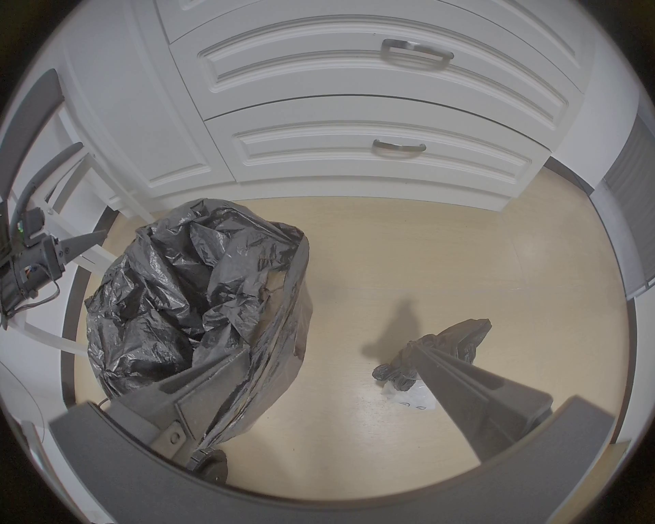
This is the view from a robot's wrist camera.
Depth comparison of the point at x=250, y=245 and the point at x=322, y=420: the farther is the point at x=322, y=420.
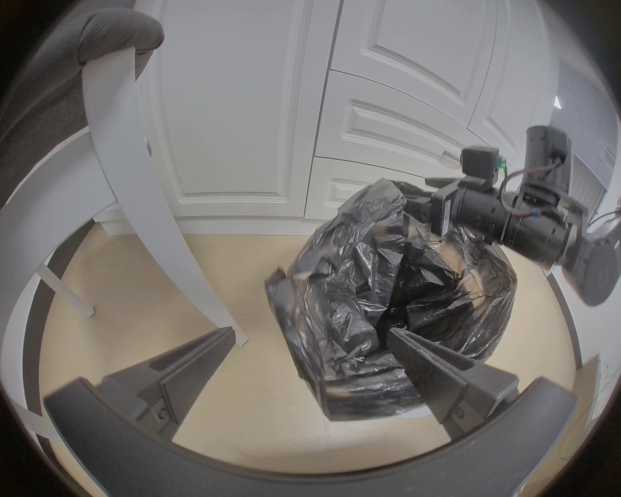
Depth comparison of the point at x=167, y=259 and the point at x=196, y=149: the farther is the point at x=196, y=149.
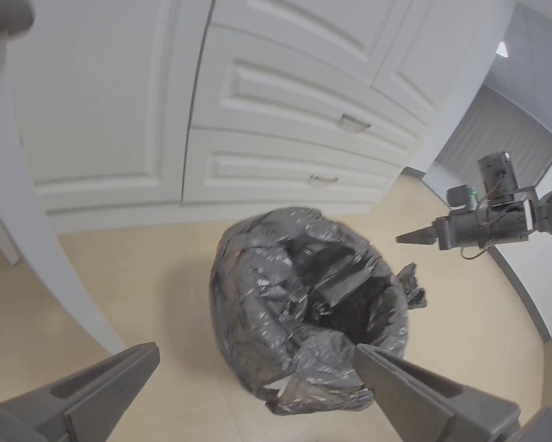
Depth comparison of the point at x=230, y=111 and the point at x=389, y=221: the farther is the point at x=389, y=221.
